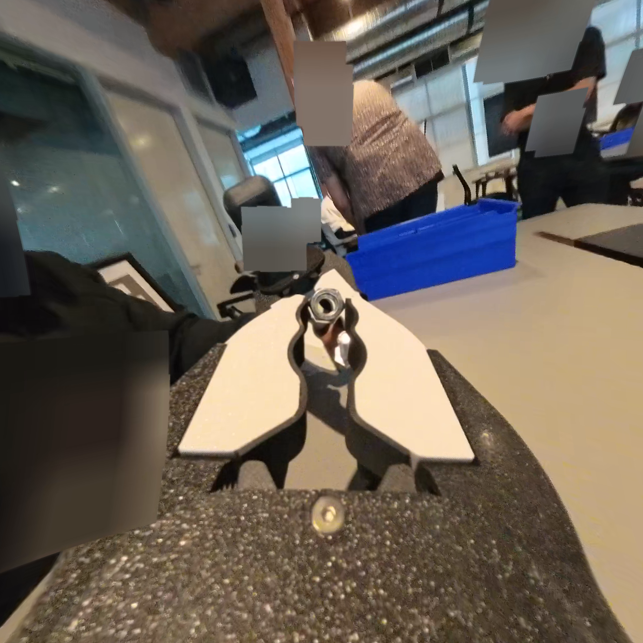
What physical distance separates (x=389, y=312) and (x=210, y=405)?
0.42m

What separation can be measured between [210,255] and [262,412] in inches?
127.47

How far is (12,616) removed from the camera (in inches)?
8.00

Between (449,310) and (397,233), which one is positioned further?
(397,233)

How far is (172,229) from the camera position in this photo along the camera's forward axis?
100.62 inches

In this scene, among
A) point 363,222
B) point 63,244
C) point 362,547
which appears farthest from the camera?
point 63,244

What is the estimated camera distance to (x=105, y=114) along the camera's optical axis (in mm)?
2136

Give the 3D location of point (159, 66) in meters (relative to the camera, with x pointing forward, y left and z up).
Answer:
(2.768, 1.598, 2.518)

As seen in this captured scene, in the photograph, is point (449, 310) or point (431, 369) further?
point (449, 310)

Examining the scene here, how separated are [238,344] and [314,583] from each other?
0.212 feet

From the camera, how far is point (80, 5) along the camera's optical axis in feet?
6.78

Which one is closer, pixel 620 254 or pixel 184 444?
pixel 184 444

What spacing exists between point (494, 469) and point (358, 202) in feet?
4.39

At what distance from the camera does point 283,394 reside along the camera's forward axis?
0.248 feet

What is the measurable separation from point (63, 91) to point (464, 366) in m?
3.25

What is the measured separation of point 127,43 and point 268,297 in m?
3.62

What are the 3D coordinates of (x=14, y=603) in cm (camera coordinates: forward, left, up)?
(21.3, 22.3, -20.5)

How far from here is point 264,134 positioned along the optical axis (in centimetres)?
470.5

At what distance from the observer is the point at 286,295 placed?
262 mm

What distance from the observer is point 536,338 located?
0.939ft

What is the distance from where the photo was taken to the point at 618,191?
7.745 feet

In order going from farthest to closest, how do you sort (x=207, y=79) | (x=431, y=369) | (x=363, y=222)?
(x=207, y=79) → (x=363, y=222) → (x=431, y=369)

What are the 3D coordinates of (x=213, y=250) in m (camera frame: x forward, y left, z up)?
(3.063, 1.173, 0.776)
